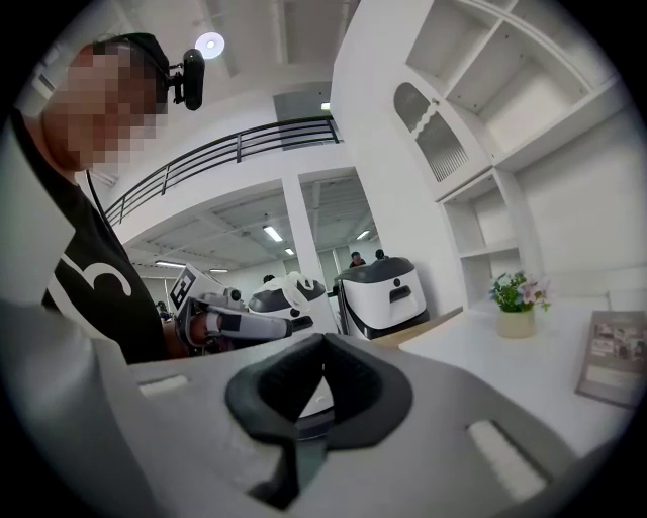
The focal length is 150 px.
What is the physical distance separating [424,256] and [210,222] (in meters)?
3.169

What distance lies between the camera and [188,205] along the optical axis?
5.498ft

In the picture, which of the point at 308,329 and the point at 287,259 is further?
the point at 287,259

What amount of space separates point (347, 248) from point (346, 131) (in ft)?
9.209

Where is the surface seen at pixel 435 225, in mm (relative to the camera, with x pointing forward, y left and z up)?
(899, -758, 222)

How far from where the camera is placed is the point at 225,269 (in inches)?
168.57

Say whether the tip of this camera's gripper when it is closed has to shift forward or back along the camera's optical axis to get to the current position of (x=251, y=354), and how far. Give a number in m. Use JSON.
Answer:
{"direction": "back", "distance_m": 0.037}

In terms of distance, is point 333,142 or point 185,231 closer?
point 333,142

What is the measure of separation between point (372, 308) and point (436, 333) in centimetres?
45.2

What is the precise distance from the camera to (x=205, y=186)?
67.71 inches

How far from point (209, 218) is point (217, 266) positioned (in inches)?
99.97

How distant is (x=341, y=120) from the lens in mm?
1918

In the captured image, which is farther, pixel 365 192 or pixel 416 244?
pixel 365 192

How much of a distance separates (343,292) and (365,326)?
320 millimetres

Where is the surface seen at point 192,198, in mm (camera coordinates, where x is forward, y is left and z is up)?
(1689, 1865, 834)

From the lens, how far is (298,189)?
179.2 cm

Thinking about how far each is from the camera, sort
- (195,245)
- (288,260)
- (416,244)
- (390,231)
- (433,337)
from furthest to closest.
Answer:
(288,260)
(195,245)
(390,231)
(416,244)
(433,337)

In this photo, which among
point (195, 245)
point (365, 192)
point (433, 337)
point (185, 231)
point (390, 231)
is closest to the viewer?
point (433, 337)

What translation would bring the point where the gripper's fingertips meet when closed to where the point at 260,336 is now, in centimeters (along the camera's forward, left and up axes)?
(3.7, 6.0, -3.0)

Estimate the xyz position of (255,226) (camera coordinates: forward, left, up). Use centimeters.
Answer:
(311.9, 149.9, 68.4)

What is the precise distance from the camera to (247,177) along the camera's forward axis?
1768mm

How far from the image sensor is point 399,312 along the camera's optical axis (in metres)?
0.898

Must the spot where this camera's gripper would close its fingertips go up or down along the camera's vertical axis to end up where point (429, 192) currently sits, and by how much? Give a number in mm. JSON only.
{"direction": "up", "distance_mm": 495}

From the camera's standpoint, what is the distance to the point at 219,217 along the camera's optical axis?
2.606 metres

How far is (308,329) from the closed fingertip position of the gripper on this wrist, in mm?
838

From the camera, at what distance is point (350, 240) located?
4.189 m

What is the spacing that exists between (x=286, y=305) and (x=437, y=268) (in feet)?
3.473
